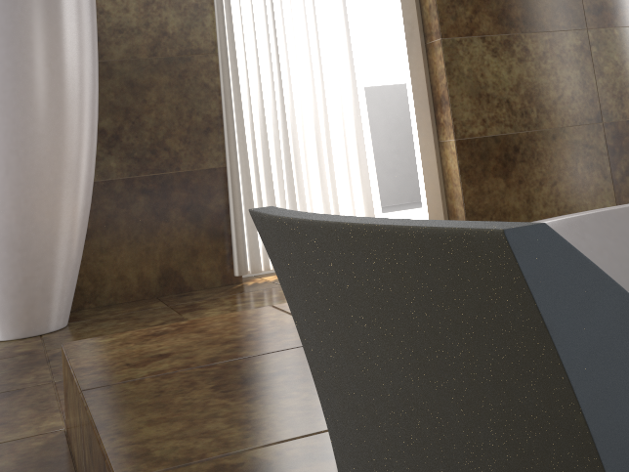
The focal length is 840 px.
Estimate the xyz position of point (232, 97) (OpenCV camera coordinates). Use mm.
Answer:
(-259, -430, 2664)

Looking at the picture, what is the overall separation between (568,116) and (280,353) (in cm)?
228

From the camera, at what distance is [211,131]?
2658mm

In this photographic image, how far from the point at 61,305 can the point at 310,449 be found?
160 cm

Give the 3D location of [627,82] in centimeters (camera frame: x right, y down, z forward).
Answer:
(120, -57, 319)

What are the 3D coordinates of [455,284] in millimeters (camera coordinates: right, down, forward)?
(54, 17, 337)

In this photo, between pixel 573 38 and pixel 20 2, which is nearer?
pixel 20 2

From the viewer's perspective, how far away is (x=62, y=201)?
7.09ft

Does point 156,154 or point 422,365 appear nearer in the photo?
point 422,365

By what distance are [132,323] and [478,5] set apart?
164cm

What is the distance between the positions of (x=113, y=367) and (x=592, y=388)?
3.06ft

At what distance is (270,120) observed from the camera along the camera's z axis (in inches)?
105

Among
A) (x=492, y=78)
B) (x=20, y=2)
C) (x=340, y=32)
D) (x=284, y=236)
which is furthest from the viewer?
(x=492, y=78)

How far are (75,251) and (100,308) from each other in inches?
13.5

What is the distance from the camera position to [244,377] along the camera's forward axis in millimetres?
1035

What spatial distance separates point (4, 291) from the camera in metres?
2.16

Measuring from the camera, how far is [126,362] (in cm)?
119

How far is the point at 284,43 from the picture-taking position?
2.68 m

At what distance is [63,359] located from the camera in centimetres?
133

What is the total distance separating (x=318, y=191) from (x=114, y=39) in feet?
2.62

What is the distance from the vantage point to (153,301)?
2558mm

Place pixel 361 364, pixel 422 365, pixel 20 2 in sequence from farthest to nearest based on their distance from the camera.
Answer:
pixel 20 2
pixel 361 364
pixel 422 365

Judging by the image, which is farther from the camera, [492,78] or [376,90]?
[376,90]
